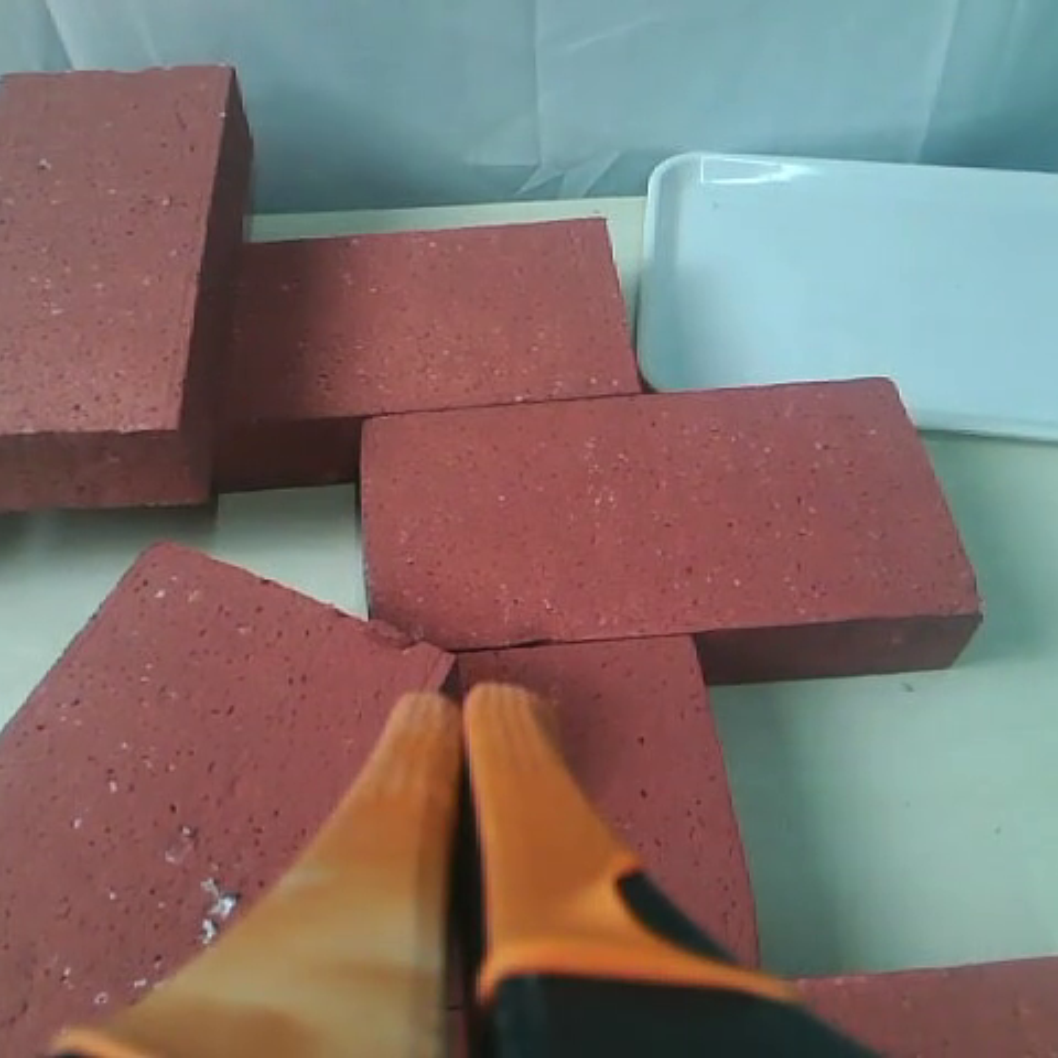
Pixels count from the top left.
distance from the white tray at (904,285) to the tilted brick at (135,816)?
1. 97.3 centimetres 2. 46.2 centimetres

2

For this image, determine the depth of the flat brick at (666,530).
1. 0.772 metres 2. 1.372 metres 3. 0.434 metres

3

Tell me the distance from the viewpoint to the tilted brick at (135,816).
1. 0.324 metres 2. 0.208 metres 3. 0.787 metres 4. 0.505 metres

1

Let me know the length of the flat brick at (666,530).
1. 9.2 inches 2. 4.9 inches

1

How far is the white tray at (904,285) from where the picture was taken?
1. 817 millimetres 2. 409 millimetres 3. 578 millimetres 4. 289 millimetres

3

